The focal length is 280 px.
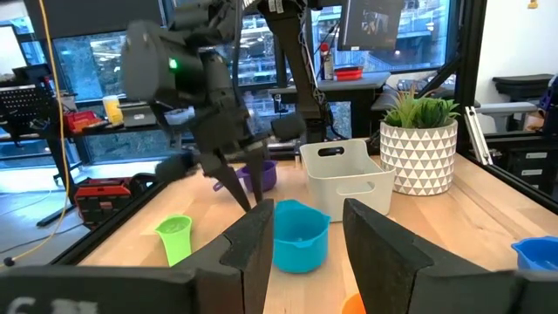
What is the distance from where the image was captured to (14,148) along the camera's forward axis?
350.0 cm

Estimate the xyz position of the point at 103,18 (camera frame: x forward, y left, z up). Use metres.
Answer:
(2.885, 1.841, 1.458)

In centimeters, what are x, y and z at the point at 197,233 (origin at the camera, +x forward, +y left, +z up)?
(46.5, 13.9, -12.1)

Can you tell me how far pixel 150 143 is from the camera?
3498 millimetres

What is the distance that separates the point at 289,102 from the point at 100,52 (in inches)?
122.68

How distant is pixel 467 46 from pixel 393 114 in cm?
30.4

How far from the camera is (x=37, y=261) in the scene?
2.015 meters

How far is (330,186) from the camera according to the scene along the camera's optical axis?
1.408 ft

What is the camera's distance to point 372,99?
42.53 inches

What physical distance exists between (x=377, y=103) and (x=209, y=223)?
33.46 inches

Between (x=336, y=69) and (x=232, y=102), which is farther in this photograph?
(x=336, y=69)

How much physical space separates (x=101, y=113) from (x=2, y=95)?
647mm

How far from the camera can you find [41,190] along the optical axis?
3.469 metres

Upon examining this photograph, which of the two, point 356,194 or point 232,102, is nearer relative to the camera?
point 232,102

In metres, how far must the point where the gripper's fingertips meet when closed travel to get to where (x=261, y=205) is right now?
0.021

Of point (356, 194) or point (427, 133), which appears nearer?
point (356, 194)

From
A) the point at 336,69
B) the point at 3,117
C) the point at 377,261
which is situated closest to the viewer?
the point at 377,261

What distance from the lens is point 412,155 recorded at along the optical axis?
491mm

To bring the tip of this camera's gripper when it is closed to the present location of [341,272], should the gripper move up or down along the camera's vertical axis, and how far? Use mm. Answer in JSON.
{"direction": "down", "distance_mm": 120}

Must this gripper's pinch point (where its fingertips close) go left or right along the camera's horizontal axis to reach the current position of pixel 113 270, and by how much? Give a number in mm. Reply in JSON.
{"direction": "left", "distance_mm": 31}

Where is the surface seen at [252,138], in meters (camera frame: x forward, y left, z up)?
(0.344, 0.035, 0.026)

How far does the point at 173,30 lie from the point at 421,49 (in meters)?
3.392

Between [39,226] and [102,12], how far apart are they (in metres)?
2.178

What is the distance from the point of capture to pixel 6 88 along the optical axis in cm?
207.8

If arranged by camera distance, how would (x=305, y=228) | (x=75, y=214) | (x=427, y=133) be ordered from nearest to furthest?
(x=305, y=228) < (x=427, y=133) < (x=75, y=214)

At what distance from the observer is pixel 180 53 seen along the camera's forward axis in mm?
301

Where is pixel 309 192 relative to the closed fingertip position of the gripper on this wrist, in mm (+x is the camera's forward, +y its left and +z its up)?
(349, -36, -34)
